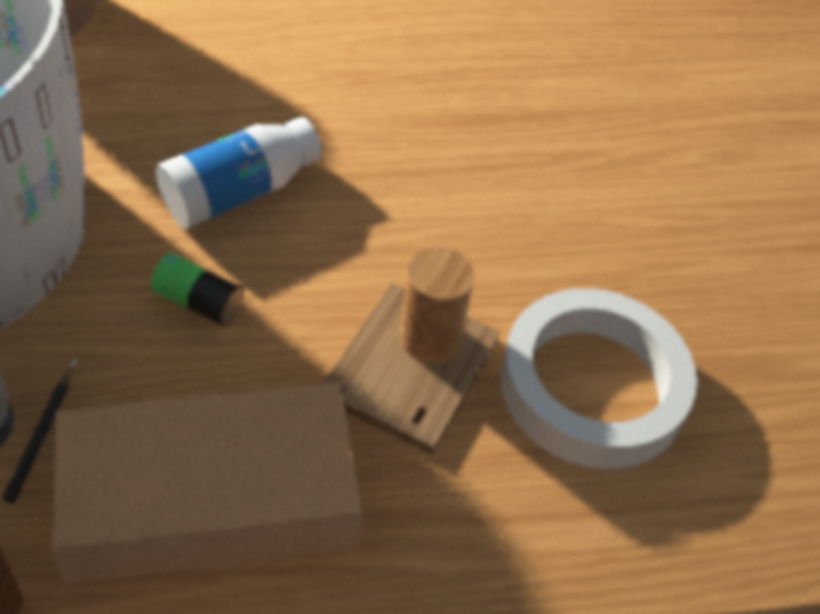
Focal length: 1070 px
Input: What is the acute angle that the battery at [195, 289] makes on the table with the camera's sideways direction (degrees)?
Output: 28°
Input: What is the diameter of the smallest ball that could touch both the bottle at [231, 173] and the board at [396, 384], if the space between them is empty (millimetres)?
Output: 100 mm
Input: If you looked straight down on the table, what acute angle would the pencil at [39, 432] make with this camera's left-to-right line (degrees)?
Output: 80°
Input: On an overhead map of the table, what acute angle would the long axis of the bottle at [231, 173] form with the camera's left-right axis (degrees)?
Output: 35°
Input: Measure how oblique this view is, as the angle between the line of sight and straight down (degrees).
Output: 37°
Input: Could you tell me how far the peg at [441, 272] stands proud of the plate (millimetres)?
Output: 60 mm
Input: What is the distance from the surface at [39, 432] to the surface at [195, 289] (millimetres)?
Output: 117 mm
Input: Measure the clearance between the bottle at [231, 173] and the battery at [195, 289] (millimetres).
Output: 25 mm
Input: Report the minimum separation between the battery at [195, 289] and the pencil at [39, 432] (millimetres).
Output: 61 mm
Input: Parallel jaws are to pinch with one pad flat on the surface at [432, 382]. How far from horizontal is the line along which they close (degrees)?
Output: 90°
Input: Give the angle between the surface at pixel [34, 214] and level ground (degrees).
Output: 86°
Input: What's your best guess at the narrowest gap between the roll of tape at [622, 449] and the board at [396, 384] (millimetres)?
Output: 8 mm
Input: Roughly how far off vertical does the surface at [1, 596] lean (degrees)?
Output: 0°
